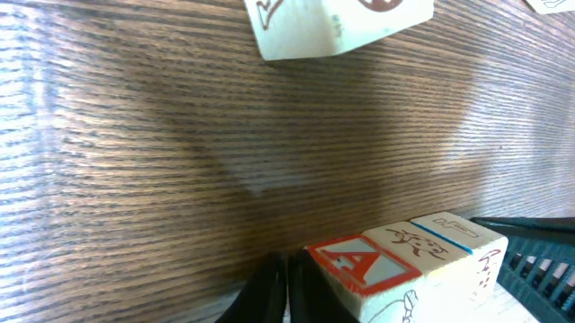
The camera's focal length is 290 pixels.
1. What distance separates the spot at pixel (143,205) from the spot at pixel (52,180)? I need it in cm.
1.9
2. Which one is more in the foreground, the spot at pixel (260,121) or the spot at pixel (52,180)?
spot at pixel (52,180)
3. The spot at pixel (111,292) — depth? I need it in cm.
7.3
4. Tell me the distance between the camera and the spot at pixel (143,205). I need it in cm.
7.1
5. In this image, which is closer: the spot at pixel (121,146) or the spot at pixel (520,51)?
spot at pixel (121,146)
